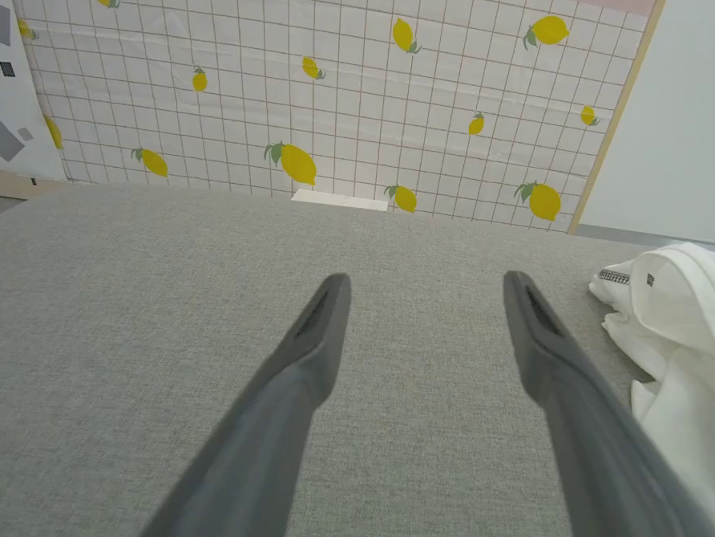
### The lemon-patterned wall panel at pixel column 343, row 86 — depth?
A. 179.2 cm
B. 82.7 cm
B. 82.7 cm

### Pixel column 34, row 254 — depth?
A. 33.0 cm
B. 103.3 cm
C. 58.3 cm
A. 33.0 cm

### Pixel column 467, row 149 — depth?
A. 247.9 cm
B. 85.9 cm
C. 145.9 cm
D. 50.6 cm
B. 85.9 cm

### Pixel column 77, row 65 — depth?
A. 23.1 cm
B. 88.3 cm
C. 172.6 cm
D. 45.2 cm
B. 88.3 cm

### Pixel column 462, row 315 — depth?
A. 16.8 cm
B. 46.9 cm
C. 28.1 cm
C. 28.1 cm

